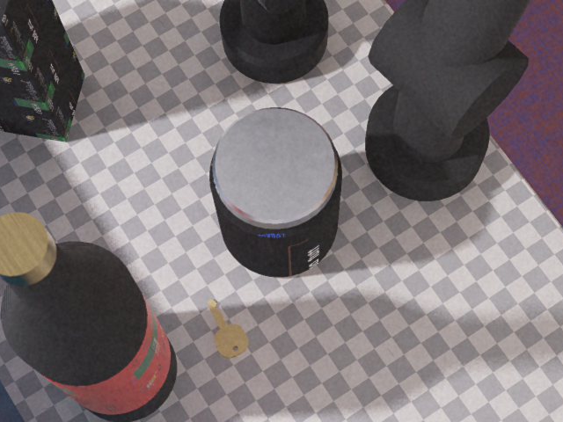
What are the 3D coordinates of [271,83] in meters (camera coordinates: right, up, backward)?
(-0.008, 0.101, -0.819)

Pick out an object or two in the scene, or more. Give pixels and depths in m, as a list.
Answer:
- jar (276, 191): 0.664 m
- key (228, 334): 0.754 m
- bottle (79, 320): 0.534 m

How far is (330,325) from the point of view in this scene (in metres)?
0.76

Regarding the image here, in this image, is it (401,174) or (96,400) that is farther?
(401,174)

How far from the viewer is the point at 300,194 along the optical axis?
662 mm

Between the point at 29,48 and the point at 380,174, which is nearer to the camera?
the point at 29,48

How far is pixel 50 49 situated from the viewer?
0.74m

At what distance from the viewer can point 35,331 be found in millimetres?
535

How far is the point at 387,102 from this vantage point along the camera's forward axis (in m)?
0.78

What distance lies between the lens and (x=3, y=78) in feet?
2.35

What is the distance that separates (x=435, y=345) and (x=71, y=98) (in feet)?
1.10

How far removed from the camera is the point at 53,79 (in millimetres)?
753

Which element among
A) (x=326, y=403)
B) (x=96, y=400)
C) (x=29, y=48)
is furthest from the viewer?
(x=326, y=403)

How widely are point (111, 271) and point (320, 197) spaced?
160 mm

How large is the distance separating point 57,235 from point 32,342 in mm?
248

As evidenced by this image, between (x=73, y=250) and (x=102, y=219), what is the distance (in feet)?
0.79

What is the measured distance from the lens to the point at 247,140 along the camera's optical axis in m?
0.68

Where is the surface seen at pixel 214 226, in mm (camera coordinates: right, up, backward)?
(-51, -12, -785)
